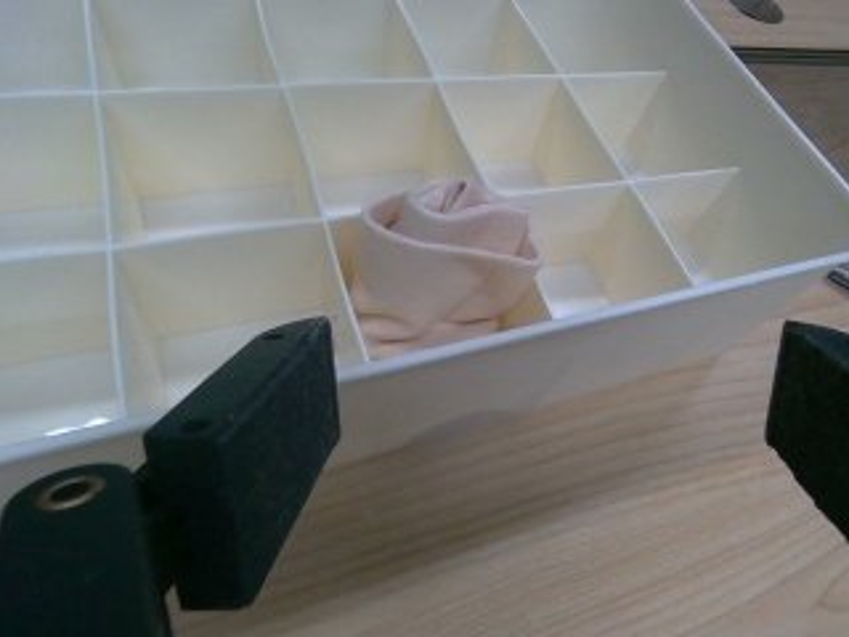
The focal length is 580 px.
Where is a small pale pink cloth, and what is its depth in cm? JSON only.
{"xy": [449, 258], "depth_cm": 16.0}
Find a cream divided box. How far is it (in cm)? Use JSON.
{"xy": [176, 136], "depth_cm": 20.1}
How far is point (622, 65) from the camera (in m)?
0.290
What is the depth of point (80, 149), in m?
0.191
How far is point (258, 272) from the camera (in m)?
0.182
